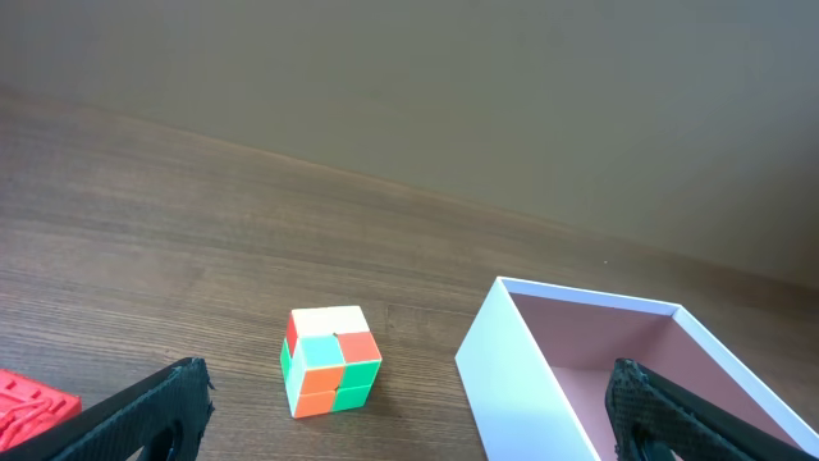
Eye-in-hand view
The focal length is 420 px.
1. If a lamp at the camera lit two equally pale objects, which would get more light, the colour cube at pixel x=330, y=356 or the red block toy?
the red block toy
2. Is the red block toy in the direction the gripper goes when it moves right in the camera image?
no
3. If you edit the photo so the colour cube at pixel x=330, y=356 and the red block toy trade places, would the colour cube at pixel x=330, y=356 then be on the left or right of the red block toy?
left
4. If the gripper traveled in a straight line from the camera to each object, which trip would be longer, the red block toy or the colour cube at pixel x=330, y=356?
the colour cube
5. Seen from the wrist camera, if the colour cube at pixel x=330, y=356 were carried over to a box held by the gripper, which way would the colour cube at pixel x=330, y=356 move, right or left?
right
